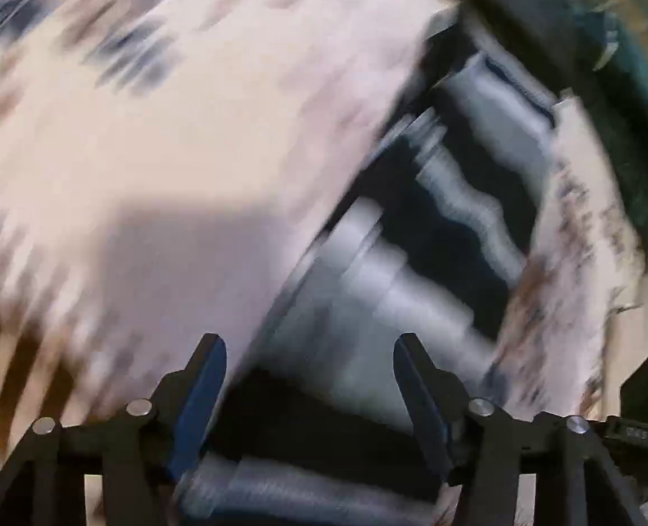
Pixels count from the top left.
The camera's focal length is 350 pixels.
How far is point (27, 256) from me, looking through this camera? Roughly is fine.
15 centimetres
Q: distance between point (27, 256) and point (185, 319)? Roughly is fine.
11 centimetres
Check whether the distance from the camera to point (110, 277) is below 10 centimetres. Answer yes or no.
No
